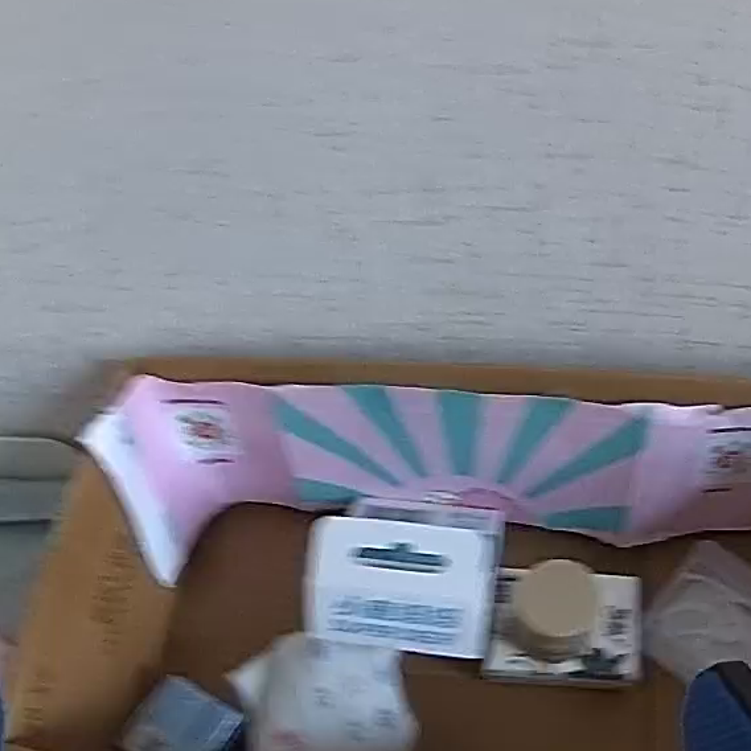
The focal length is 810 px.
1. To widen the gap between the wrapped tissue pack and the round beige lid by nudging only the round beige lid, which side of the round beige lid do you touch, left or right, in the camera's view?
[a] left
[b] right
[a]
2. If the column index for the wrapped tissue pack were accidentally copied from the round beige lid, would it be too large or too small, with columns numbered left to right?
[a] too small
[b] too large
[b]
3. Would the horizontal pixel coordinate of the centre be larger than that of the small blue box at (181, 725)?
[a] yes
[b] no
[a]
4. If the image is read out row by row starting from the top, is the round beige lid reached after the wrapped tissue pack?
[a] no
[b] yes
[a]
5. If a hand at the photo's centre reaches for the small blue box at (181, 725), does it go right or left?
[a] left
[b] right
[a]
